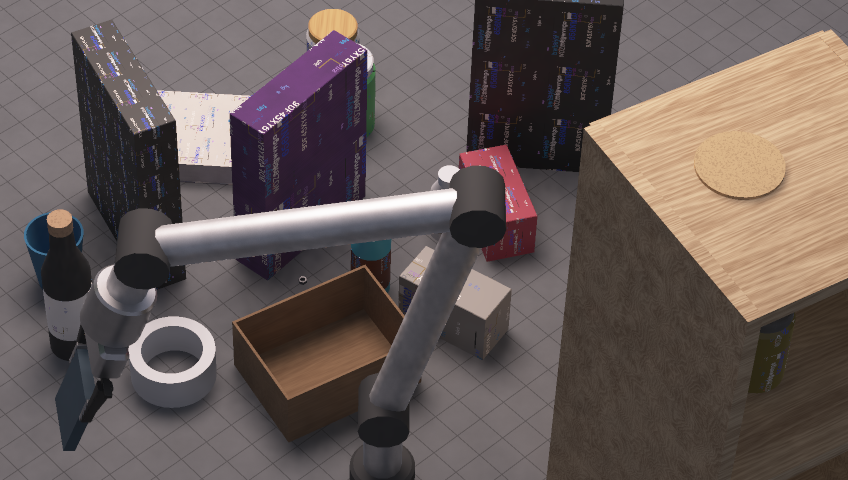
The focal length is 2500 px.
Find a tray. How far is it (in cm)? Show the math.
Position in the image: (74, 399)
Endpoints: (63, 450), (83, 349)
Size in pixels = sqrt((83 - 63)^2 + (450 - 349)^2) = 103 px
Actual size ≈ 12.4 cm
Distance = focal length * actual size / size in pixels = 2500 * 12.4 / 103 = 301.0 cm
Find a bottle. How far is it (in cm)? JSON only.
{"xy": [64, 284], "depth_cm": 301.3}
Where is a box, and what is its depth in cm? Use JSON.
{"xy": [125, 132], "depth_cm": 301.2}
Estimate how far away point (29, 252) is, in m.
3.138
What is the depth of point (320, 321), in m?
3.152
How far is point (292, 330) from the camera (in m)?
3.133
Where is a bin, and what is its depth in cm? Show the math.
Position in the image: (316, 350)
Endpoints: (298, 293), (352, 413)
Size in pixels = sqrt((352 - 298)^2 + (413 - 293)^2) = 132 px
Actual size ≈ 16.4 cm
Distance = focal length * actual size / size in pixels = 2500 * 16.4 / 132 = 310.6 cm
